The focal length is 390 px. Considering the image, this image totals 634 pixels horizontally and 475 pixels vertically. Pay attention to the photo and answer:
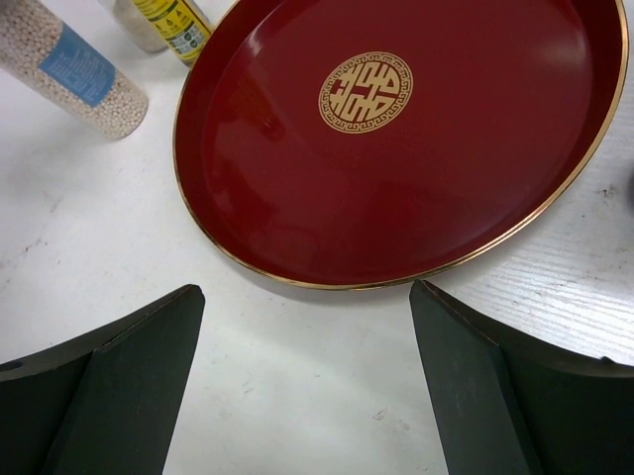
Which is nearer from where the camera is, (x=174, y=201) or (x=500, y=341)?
(x=500, y=341)

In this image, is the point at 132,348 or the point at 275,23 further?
the point at 275,23

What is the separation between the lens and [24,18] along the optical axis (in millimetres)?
275

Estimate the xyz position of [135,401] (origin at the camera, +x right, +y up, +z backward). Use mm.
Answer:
(-45, -39, -94)

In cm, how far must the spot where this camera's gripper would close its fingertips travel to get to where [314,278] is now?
9.0

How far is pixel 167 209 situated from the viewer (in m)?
0.322

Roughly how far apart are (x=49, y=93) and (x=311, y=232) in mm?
251

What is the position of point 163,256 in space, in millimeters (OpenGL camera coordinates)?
(-122, -13, -307)

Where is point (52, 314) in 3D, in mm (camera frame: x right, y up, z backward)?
(-230, -63, -333)

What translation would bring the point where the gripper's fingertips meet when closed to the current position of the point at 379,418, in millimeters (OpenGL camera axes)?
(38, -78, -63)

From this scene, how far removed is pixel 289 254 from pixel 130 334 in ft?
0.554

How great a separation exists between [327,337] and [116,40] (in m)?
0.423

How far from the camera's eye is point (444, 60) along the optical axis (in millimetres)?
266

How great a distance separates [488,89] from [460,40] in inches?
1.89

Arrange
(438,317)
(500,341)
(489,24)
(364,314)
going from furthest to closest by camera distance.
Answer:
1. (489,24)
2. (364,314)
3. (438,317)
4. (500,341)

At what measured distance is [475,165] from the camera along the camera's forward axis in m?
0.233

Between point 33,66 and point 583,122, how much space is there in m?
0.378

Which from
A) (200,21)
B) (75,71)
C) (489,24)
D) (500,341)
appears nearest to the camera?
(500,341)

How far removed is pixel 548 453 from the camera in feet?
0.209

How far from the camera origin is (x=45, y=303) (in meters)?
0.340

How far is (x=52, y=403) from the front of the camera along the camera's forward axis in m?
0.066

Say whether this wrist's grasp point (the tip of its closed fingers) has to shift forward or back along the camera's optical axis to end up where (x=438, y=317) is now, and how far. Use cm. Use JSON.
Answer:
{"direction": "back", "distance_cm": 3.6}

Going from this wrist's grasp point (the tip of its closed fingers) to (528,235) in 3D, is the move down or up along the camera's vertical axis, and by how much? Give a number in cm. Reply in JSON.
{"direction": "up", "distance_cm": 2.3}

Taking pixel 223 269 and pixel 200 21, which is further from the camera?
pixel 200 21

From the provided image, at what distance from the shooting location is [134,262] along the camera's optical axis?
31.7cm

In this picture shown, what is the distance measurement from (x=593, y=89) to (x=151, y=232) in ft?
1.056

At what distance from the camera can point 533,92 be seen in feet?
0.771
